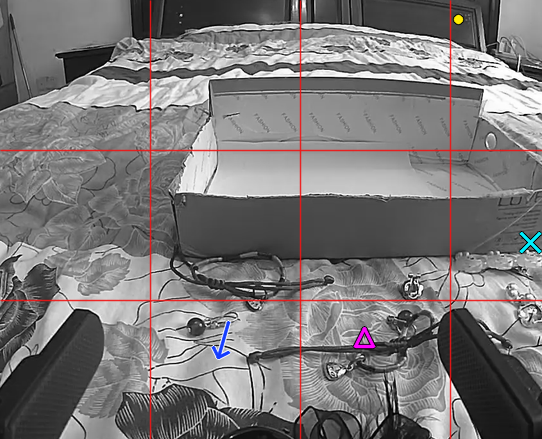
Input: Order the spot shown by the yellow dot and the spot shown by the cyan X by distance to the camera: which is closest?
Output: Looks like the spot shown by the cyan X.
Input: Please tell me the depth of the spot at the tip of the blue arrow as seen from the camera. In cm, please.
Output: It's 17.7 centimetres away.
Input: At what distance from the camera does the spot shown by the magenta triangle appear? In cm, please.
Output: 19.2 centimetres from the camera.
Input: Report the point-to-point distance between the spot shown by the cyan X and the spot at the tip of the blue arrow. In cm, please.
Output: Around 22.8 centimetres, point to point.
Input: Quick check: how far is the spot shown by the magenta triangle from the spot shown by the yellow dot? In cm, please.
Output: I'd say 208.0 centimetres.
